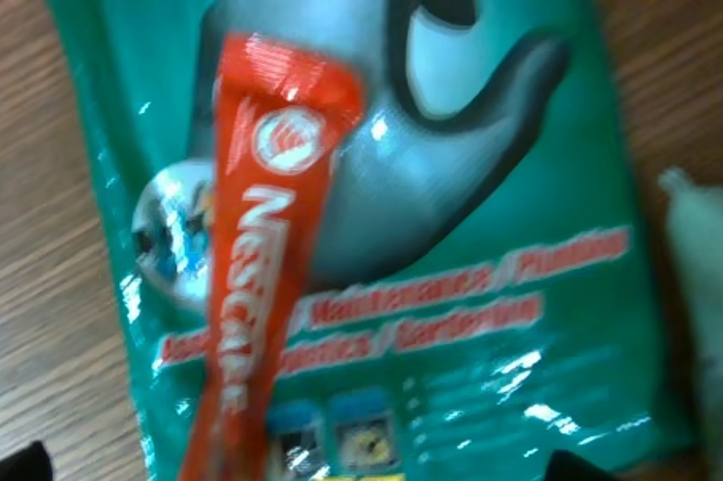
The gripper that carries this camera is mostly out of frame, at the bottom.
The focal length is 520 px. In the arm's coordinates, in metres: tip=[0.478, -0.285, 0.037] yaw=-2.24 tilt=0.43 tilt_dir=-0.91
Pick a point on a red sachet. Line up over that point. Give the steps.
Red sachet: at (255, 287)
Where the gripper would land: (281, 424)
Error right in the image: about -0.007 m
Error up in the image: about 0.034 m
Image right, in the arm's axes = (cos(yaw), sin(yaw)) = (cos(-2.24), sin(-2.24)) = (-0.620, -0.784)
Image up, in the arm's axes = (-sin(yaw), cos(yaw)) = (0.784, -0.620)
Move = error right * image right + error up * image up = -0.007 * (-0.620, -0.784) + 0.034 * (0.784, -0.620) = (0.031, -0.016) m
Target = tip + move = (0.478, -0.285) + (0.031, -0.016) = (0.509, -0.301) m
Distance to move = sqrt(0.031^2 + (-0.016)^2) = 0.035 m
Lined up already (within 0.02 m)? 0.035 >= 0.02, so no
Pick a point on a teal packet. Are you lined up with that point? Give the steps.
Teal packet: at (492, 320)
Where the gripper would land: (281, 424)
Error right in the image: about 0.053 m
Error up in the image: about 0.025 m
Image right, in the arm's axes = (cos(yaw), sin(yaw)) = (cos(-2.24), sin(-2.24)) = (-0.620, -0.784)
Image up, in the arm's axes = (-sin(yaw), cos(yaw)) = (0.784, -0.620)
Move = error right * image right + error up * image up = 0.053 * (-0.620, -0.784) + 0.025 * (0.784, -0.620) = (-0.013, -0.057) m
Target = tip + move = (0.478, -0.285) + (-0.013, -0.057) = (0.465, -0.342) m
Distance to move = sqrt((-0.013)^2 + (-0.057)^2) = 0.058 m
Lined up (within 0.02 m)? 0.058 >= 0.02, so no
